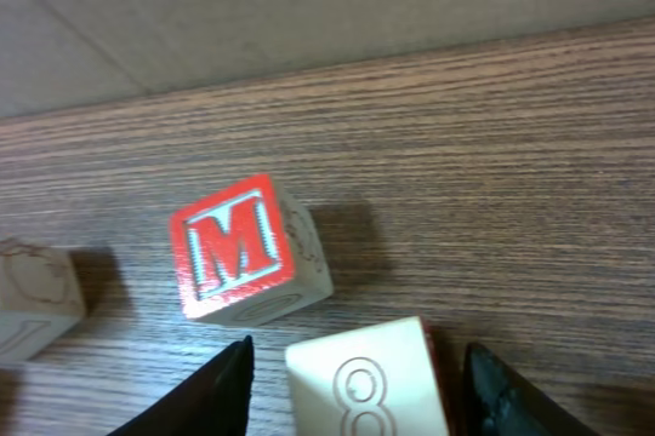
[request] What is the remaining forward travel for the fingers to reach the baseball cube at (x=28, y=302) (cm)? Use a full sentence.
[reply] The baseball cube at (x=28, y=302) lies ahead of the gripper tips, along the gripper axis, by 2.5 centimeters.
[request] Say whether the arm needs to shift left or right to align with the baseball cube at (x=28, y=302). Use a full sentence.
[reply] To reach the baseball cube at (x=28, y=302), the hand has to go left.
